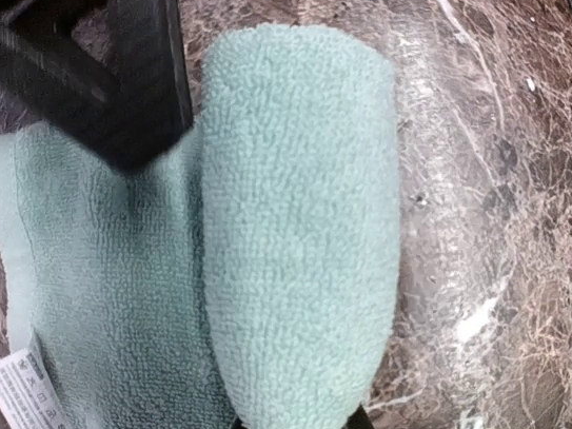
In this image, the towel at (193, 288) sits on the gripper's left.
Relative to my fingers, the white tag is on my left.
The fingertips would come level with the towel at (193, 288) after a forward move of 18 millimetres.
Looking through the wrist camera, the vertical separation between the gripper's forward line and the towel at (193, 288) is 25 millimetres up.
